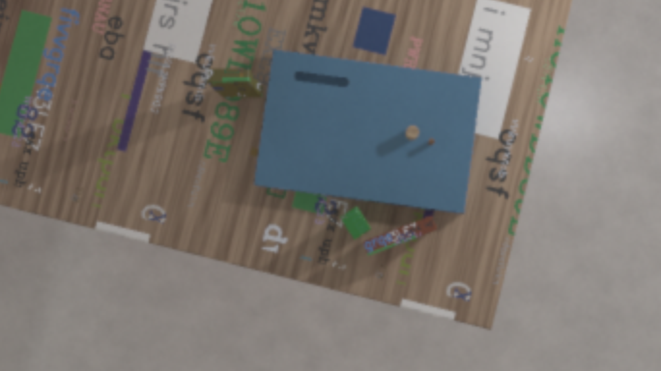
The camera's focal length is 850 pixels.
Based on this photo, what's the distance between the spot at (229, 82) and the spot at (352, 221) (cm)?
17.0
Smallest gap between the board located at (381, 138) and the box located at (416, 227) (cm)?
0.7
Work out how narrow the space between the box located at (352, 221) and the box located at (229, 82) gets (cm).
14.6
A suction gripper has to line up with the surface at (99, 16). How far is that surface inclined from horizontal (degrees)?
0
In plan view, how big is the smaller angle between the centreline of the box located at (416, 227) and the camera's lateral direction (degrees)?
21
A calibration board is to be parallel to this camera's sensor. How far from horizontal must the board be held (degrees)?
4
